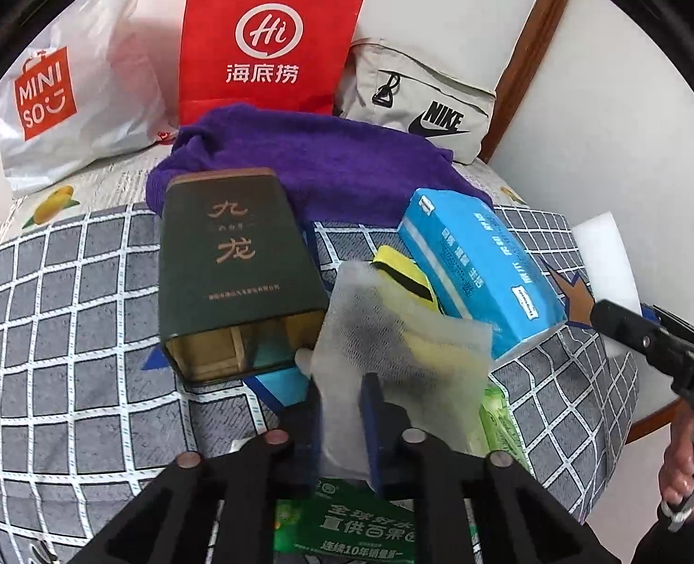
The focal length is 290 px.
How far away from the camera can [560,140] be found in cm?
49.7

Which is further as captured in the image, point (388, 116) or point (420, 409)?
point (388, 116)

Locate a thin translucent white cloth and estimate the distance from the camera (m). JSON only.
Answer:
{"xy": [385, 330], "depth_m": 0.131}

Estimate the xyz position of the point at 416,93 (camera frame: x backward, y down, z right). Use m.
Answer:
(-0.382, -0.308, 0.113)

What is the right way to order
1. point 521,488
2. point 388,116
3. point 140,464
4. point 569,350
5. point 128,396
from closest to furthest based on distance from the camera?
point 521,488 < point 140,464 < point 128,396 < point 569,350 < point 388,116

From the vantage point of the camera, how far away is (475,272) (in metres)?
0.190

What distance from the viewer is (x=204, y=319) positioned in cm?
10.4

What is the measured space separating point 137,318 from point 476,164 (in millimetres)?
660

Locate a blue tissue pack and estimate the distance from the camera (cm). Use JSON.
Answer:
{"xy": [478, 274], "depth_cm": 18.8}

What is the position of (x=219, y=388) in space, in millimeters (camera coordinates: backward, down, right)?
(-142, 59, -72)

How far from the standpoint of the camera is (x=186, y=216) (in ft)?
0.442

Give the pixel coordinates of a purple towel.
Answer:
(310,172)

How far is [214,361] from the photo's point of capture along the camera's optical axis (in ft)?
0.407

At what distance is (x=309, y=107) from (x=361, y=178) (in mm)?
159

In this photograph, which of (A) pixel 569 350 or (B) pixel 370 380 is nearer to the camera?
(B) pixel 370 380

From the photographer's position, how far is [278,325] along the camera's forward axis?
12.0 cm

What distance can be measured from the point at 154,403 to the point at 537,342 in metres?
0.282

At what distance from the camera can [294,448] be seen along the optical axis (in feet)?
0.236

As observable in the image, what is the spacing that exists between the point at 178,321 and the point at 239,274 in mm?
34

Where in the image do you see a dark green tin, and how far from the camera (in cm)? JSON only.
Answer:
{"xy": [236, 265], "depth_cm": 12.3}

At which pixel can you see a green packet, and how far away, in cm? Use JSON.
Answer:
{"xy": [347, 531], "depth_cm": 9.6}

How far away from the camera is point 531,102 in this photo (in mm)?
532

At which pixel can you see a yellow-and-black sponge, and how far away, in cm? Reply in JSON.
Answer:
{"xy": [408, 274], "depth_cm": 19.6}
